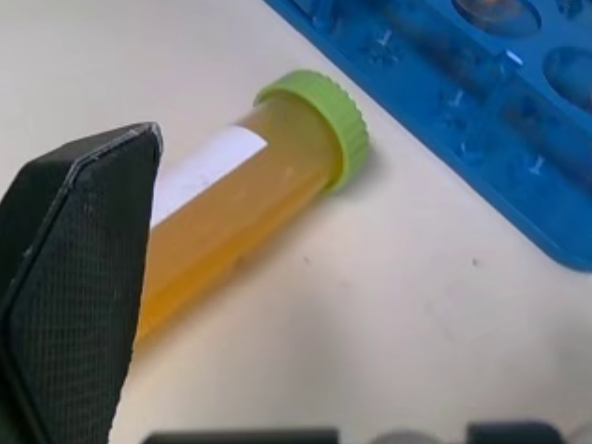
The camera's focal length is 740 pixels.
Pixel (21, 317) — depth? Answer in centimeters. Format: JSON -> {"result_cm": 6.5}
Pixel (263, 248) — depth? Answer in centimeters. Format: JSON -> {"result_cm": 20.3}
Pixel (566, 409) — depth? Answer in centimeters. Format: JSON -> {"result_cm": 19.3}
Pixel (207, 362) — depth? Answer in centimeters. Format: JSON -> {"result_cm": 18.0}
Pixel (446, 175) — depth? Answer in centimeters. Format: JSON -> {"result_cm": 23.5}
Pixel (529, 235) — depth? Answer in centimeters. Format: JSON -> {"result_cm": 22.5}
